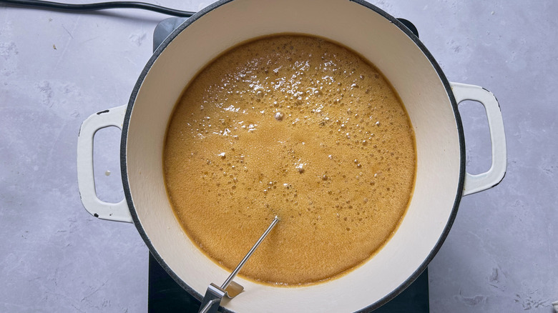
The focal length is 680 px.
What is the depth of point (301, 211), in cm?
62.0
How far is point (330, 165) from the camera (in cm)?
62.1
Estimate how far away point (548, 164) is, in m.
0.701
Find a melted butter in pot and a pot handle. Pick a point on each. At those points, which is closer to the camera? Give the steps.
Melted butter in pot: at (290, 159), depth ≈ 62.3 cm
Pot handle: at (87, 166), depth ≈ 55.8 cm
Depths: 55.8 < 62.3
Closer: pot handle
